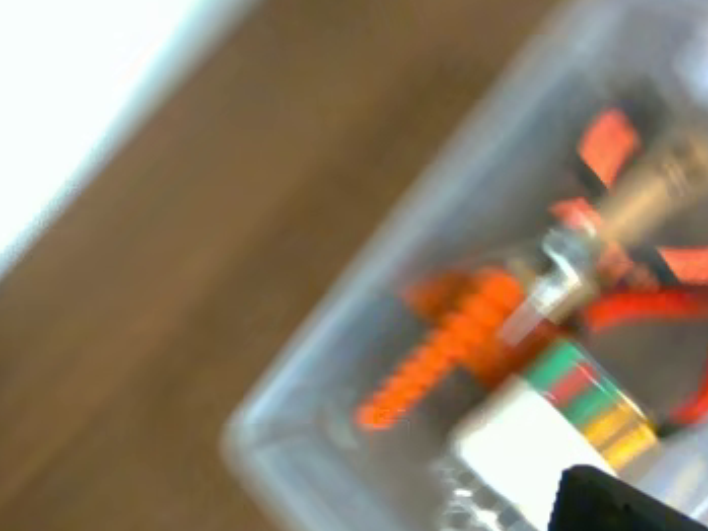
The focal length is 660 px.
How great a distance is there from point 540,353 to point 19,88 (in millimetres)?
361

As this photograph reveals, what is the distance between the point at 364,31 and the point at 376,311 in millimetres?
212

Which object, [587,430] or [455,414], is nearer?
[587,430]

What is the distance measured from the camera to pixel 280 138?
1.581 ft

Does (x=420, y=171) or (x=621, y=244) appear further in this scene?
(x=420, y=171)

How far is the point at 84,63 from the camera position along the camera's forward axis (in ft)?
1.389

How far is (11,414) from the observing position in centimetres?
50.1

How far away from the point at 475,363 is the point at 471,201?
0.339 feet

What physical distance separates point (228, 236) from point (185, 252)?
37mm

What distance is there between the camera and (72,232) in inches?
20.18

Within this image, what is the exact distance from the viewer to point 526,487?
1.271ft

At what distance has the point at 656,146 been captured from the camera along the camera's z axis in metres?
0.417

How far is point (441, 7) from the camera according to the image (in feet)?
1.540

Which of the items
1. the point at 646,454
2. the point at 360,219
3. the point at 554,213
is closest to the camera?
the point at 646,454

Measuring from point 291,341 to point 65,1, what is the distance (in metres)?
0.263

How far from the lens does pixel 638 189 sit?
0.409 metres

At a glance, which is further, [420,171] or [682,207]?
[420,171]

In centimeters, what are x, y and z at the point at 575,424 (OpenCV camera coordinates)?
(11.8, 8.7, 38.1)

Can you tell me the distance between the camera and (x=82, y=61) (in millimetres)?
420

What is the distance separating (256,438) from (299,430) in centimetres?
5.5

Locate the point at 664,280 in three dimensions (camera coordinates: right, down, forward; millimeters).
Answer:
(174, 9, 407)

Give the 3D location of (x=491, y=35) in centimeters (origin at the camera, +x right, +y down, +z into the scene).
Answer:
(8.9, -15.3, 45.8)

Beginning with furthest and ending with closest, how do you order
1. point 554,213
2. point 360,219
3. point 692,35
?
point 360,219 > point 554,213 > point 692,35
